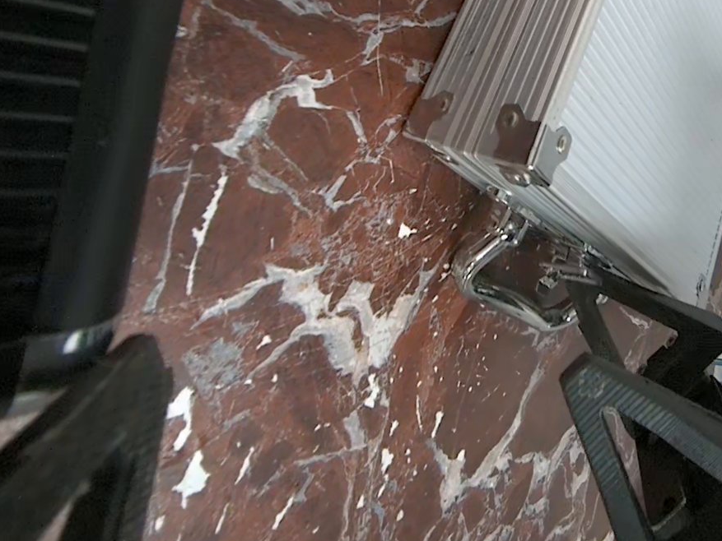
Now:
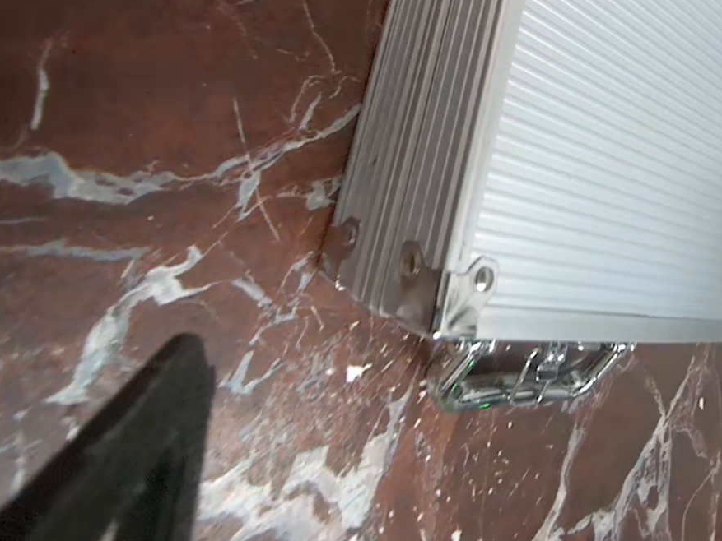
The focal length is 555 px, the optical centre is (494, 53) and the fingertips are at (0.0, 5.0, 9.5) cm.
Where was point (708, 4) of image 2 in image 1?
[719, 27]
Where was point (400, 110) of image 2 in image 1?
[501, 18]
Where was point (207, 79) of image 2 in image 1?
out of view
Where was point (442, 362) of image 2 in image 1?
[467, 250]
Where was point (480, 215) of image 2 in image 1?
[568, 98]
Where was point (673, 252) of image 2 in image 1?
[659, 225]
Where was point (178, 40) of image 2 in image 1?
out of view
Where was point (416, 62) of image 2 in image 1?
out of view
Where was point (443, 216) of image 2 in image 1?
[543, 87]
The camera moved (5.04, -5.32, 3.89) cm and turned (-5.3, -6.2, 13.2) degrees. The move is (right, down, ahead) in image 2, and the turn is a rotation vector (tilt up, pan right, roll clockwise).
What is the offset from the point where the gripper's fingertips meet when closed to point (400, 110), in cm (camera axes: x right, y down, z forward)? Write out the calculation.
Match in image 1: (501, 18)
Lens distortion: small
Corrected for the turn = (501, 18) rotated by (5.3, 6.2, -13.2) degrees = (547, -42)
Disparity in y = -42 - 110 = -152 px
Pixels from centre = -42 - 53 = -95 px
Depth = (focal length * move down - pixels from centre * move ahead) / disparity = (555 * (-5.32) - (-95) * 3.89) / (-152) = (-2952.6 - (-369.55)) / (-152) = -2583.05 / (-152) = 17.0 cm
Right of the camera = (x - centre x) * depth / focal length = (400 - 494) * 17.0 / 555 = -2.9 cm
Down from the camera = (y - centre y) * depth / focal length = (110 - 53) * 17.0 / 555 = 1.7 cm
From the fingertips = (right, down, depth) - fingertips = (-2.9, 1.7, 17.0) - (0.0, 5.0, 9.5) = (-2.9, -3.3, 7.5) cm
Between the fingers? no
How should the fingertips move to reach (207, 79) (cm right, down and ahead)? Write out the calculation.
Match in image 1: out of view, so can't triangulate
Depth ~ 16.1 cm
Right of the camera = (x - centre x) * depth / focal length = (207 - 494) * 16.1 / 555 = -8.3 cm
Down from the camera = (y - centre y) * depth / focal length = (79 - 53) * 16.1 / 555 = 0.8 cm
From the fingertips = (right, down, depth) - fingertips = (-8.3, 0.8, 16.1) - (0.0, 5.0, 9.5) = (-8.3, -4.2, 6.6) cm
Between the fingers? no
